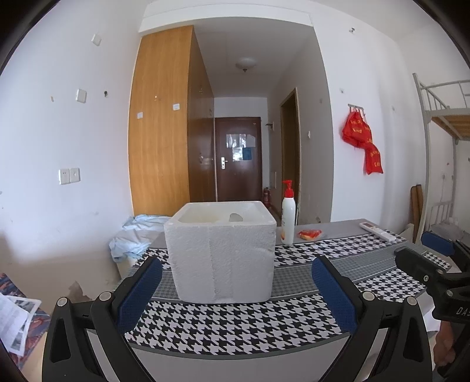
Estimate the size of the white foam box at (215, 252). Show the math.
Physical size ≈ 17.3 cm
Edge pixels: (168, 254), (274, 251)
Size in pixels = √((274 - 168)² + (254 - 251)²) = 106 px
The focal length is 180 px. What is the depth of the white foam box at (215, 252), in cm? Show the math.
Distance = focal length × physical size / size in pixels = 180 × 17.3 / 106 = 29.4 cm
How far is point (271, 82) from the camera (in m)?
2.814
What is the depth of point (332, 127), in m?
1.346
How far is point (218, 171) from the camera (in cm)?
398.1
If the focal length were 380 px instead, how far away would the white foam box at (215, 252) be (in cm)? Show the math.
Distance = focal length × physical size / size in pixels = 380 × 17.3 / 106 = 62.0 cm
